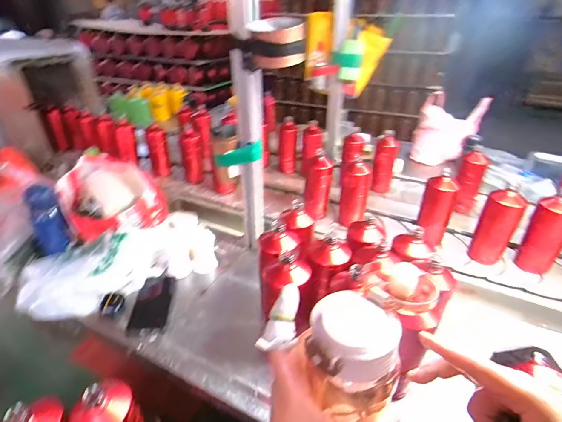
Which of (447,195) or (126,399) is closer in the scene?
(126,399)

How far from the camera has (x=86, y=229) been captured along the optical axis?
0.795 meters

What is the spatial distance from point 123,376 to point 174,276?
538 millimetres

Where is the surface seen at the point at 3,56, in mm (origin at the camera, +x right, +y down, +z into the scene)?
(-1005, -558, 1148)

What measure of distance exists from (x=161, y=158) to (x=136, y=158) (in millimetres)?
137

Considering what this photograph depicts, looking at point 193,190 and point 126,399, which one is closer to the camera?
point 126,399

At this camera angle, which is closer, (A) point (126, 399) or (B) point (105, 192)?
(A) point (126, 399)

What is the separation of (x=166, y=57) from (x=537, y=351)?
2.539 m

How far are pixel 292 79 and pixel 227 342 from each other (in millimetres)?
2102

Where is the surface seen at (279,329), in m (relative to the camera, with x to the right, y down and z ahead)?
(-0.001, 0.099, 0.267)

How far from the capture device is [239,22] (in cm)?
60.1

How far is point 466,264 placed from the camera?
0.931m

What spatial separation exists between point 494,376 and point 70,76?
1756 mm

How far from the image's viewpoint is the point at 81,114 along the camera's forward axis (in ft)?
4.399

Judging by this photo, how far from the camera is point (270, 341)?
260mm

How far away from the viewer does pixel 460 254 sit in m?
0.925

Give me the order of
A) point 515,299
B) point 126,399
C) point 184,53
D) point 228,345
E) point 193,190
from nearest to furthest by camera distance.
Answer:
point 126,399 → point 228,345 → point 515,299 → point 193,190 → point 184,53

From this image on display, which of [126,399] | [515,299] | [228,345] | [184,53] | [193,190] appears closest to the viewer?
[126,399]

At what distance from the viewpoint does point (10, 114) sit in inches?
46.46

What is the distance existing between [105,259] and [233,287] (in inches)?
12.10

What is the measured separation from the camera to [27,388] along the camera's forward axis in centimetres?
161.5

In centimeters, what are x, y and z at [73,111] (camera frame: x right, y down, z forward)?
(-93.6, -44.9, 143.4)

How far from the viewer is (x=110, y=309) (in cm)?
67.2
